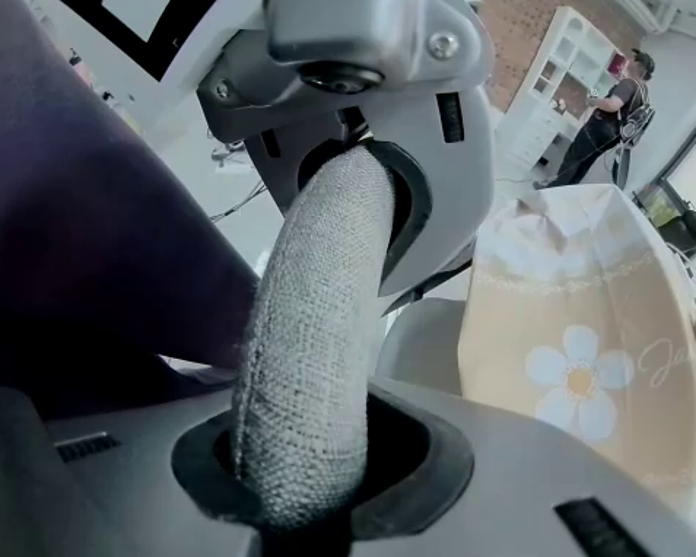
Give me the difference in range between the point at (229, 194) and the point at (350, 166), the first being farther. (Unit: meters) No need to be exact. -> 1.03 metres.
Give me the difference in range between the point at (245, 180) and the point at (489, 134), the first being farther. (Unit: meters) No need to be exact. -> 1.09 metres.
Give me the difference in range between the point at (251, 172) and the point at (439, 207), the first being farther. (Unit: meters) No need to be exact. -> 1.09 metres.
distance from camera to the point at (238, 133), in meters? No need to be exact. -> 0.09 metres.
dist the point at (251, 172) to the point at (229, 194), in meters? No need to be exact. -> 0.20 metres.
Judging from the image, how far is the point at (238, 133) from the point at (245, 180), in meters? No need to be exact. -> 1.31 metres.
